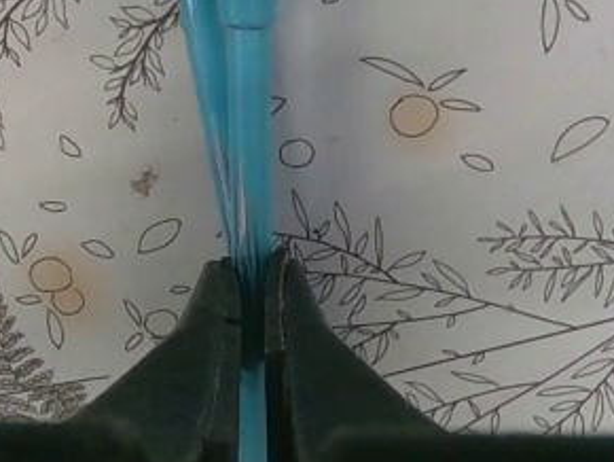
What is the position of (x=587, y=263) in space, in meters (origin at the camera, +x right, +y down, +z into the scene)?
(0.052, 0.006, 0.158)

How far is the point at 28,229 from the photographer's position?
16.3 centimetres

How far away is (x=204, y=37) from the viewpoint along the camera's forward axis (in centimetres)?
13.6

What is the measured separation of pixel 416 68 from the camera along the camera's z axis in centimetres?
14.7

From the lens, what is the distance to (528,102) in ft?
0.484

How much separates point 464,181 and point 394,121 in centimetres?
1.7

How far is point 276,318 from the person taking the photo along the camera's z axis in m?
0.113

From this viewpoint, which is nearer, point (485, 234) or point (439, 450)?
point (439, 450)

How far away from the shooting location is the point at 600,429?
170mm

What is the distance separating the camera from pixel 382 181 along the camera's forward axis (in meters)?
0.154

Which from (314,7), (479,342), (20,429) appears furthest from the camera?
(479,342)

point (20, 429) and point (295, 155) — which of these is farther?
point (295, 155)

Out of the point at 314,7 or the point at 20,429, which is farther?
the point at 314,7

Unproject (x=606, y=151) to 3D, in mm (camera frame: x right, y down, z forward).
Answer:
(53, -14, 150)

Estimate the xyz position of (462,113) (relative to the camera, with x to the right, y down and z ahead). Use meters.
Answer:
(0.028, -0.021, 0.149)

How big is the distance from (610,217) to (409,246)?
0.120 feet

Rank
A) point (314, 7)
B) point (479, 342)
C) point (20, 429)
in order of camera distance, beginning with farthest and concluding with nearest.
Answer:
1. point (479, 342)
2. point (314, 7)
3. point (20, 429)

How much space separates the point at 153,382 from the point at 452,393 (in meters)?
0.092

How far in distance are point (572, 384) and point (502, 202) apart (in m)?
0.040

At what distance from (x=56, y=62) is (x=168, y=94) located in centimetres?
2.2

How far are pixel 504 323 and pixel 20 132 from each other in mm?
100

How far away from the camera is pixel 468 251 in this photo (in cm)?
15.8

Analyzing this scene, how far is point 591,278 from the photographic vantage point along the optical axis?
0.520 ft
